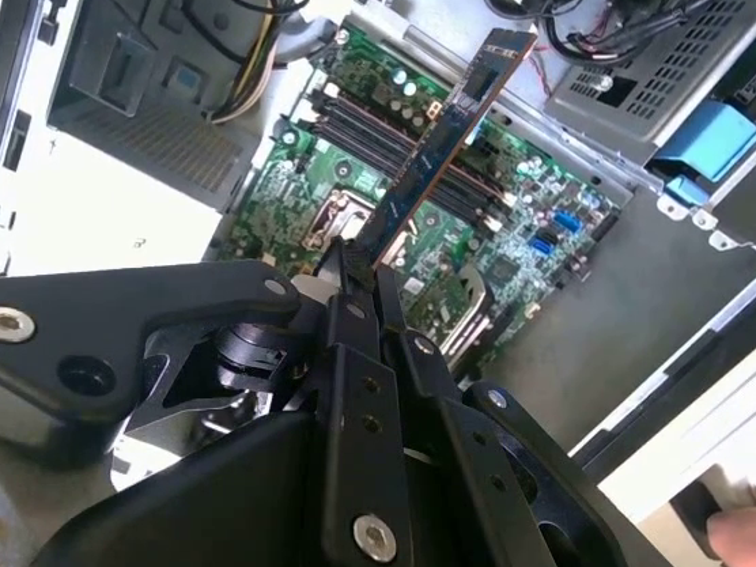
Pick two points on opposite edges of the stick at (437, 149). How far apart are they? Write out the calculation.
True size ≈ 7.5 cm
Edge pixels: (369, 252), (516, 31)
Size in the image = sqrt((516 - 369)^2 + (252 - 31)^2) = 265 px
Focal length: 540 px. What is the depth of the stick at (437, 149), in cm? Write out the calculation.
Distance from the camera = focal length * true size / size in the image = 540 * 7.5 / 265 = 15.3 cm
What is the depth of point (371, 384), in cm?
9.4
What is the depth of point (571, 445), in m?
0.341
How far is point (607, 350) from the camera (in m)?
0.353
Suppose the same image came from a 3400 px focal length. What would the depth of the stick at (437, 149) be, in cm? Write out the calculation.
Distance from the camera = focal length * true size / size in the image = 3400 * 7.5 / 265 = 96.2 cm
